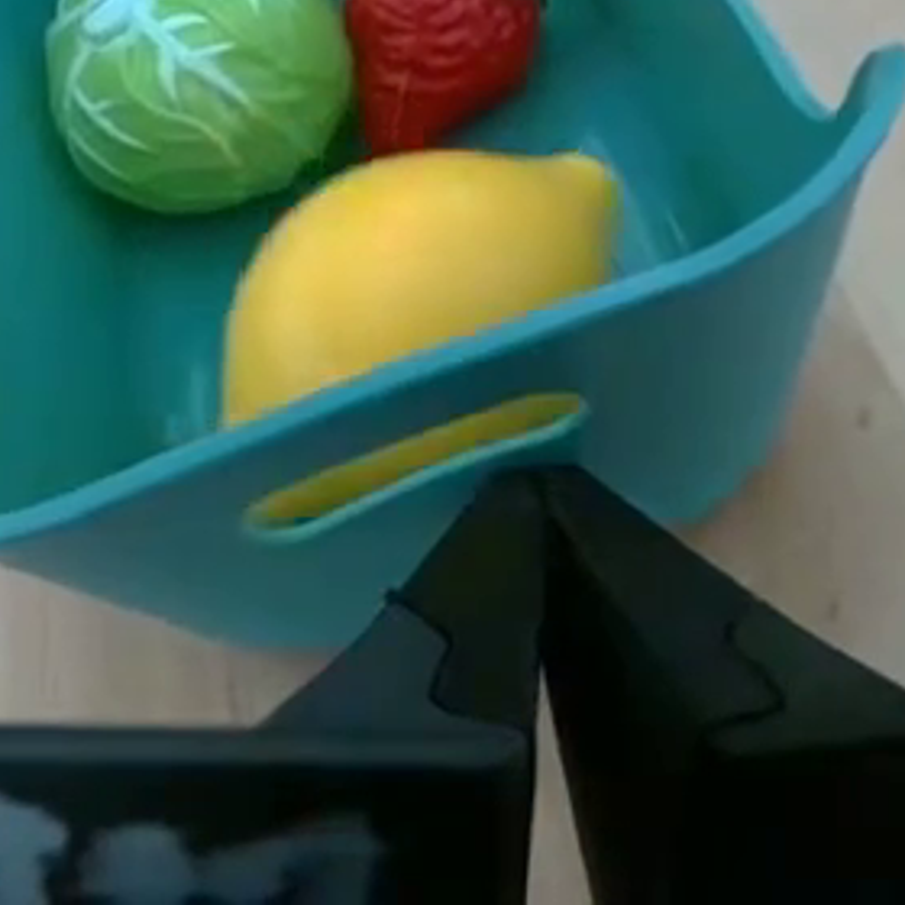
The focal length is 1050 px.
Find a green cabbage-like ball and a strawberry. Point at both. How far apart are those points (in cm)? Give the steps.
Green cabbage-like ball: pixel (198, 30), depth ≈ 15.2 cm
Strawberry: pixel (441, 4), depth ≈ 15.8 cm
Offset across the image ≈ 3.6 cm
Depth offset = 15.8 - 15.2 = 0.6 cm
Total distance = sqrt(offset across the image^2 + depth offset^2) = sqrt(3.6^2 + 0.6^2) = 3.6 cm
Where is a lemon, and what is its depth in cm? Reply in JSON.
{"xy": [447, 240], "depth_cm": 12.0}
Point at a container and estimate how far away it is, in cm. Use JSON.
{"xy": [11, 376], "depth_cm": 13.4}
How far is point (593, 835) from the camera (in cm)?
8.2
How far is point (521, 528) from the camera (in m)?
0.088
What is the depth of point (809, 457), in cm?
13.5
